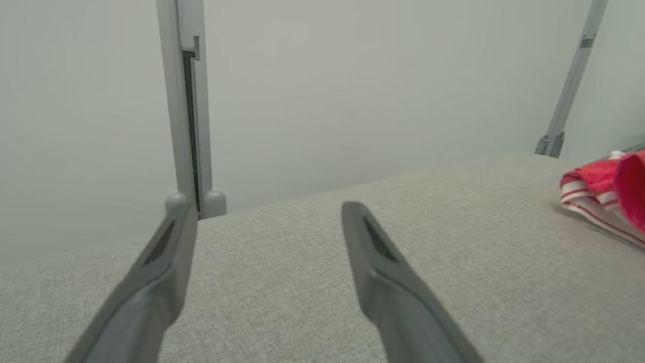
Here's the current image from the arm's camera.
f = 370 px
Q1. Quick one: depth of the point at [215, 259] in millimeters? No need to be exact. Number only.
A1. 290

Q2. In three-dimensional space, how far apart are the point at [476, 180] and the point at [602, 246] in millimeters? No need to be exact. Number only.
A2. 154

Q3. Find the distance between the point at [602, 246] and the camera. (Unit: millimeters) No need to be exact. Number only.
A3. 347

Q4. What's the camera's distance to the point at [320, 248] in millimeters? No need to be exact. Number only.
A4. 311

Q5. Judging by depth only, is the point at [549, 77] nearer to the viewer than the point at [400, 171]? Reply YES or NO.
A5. NO

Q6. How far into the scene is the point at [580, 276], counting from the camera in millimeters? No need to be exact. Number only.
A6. 301

